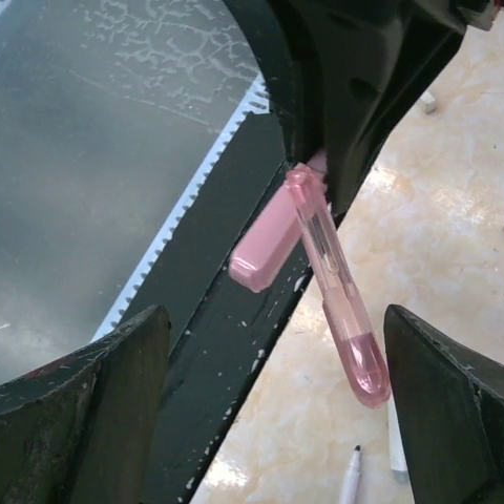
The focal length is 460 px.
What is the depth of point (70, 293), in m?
0.374
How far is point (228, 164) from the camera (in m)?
0.382
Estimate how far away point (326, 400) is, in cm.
30.8
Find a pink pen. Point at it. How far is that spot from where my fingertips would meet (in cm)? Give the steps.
Where the fingertips would meet: at (276, 318), depth ≈ 14.9 cm
Pink pen: at (349, 322), depth ≈ 15.1 cm
Ahead = object depth - fingertip depth = 15.1 - 14.9 = 0.2 cm
Right of the fingertips ≈ 2.4 cm
Down from the fingertips ≈ 0.2 cm
Total distance = √(ahead² + right² + down²) = √(0.2² + 2.4² + 0.2²) = 2.4 cm
